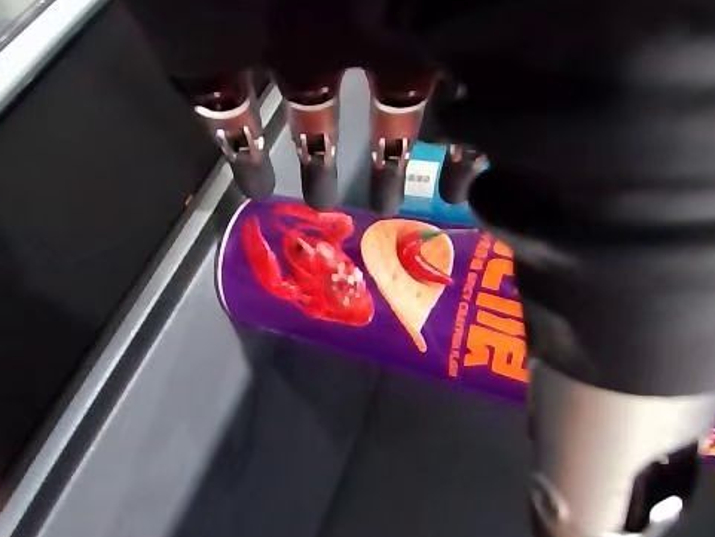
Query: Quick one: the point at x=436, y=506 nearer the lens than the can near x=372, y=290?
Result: No.
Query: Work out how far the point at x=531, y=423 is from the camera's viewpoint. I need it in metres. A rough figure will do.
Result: It's roughly 0.08 metres from the lens.
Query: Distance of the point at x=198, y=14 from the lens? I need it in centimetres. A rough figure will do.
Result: 8 centimetres or so.
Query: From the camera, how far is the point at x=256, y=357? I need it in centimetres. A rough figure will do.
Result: Its depth is about 24 centimetres.
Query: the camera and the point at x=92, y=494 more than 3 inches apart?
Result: Yes.
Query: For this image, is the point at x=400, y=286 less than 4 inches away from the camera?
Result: No.
